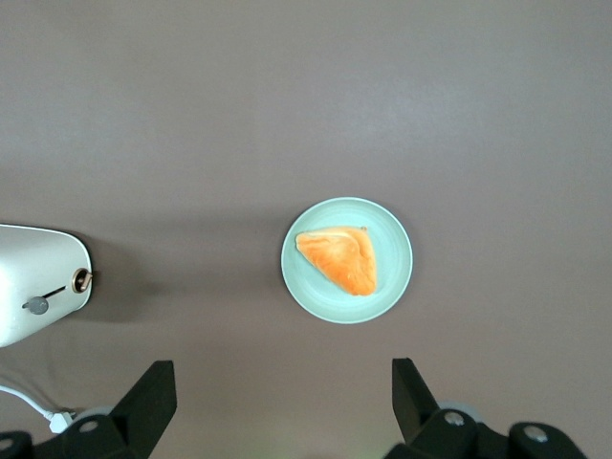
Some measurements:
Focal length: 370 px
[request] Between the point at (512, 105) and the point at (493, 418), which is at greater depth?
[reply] point at (493, 418)
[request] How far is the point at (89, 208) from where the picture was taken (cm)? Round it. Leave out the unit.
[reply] 59
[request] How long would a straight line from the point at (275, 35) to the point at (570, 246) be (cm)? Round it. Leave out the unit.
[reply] 55
